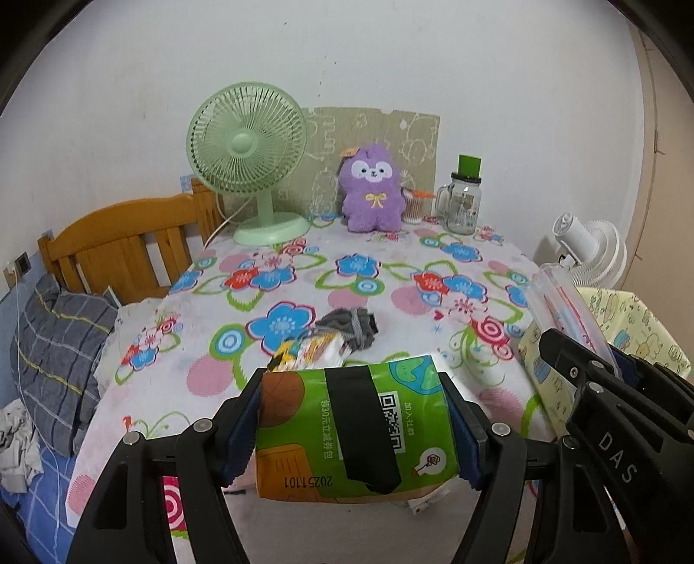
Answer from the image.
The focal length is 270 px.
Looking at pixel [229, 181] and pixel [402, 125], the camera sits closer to pixel [229, 181].
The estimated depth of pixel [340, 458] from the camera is 77 mm.
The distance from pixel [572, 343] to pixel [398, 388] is 94 mm.
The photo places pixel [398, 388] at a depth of 95 mm.
